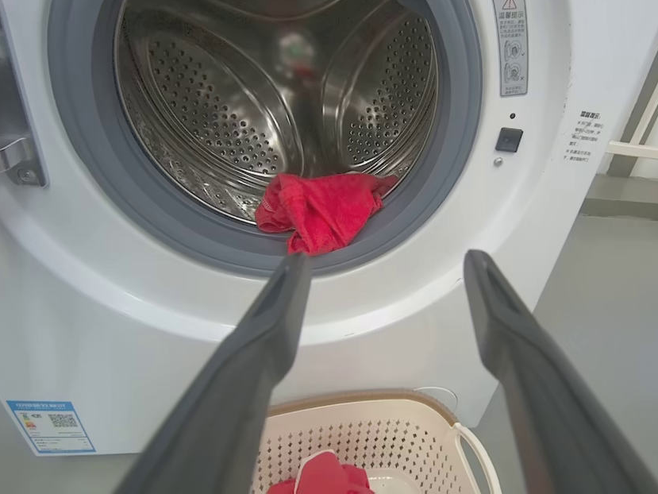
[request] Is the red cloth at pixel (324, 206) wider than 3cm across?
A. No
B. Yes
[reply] B.
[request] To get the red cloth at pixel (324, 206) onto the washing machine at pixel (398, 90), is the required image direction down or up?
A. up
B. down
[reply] A.
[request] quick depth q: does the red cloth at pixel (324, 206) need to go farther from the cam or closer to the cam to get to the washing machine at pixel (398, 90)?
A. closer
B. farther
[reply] B.
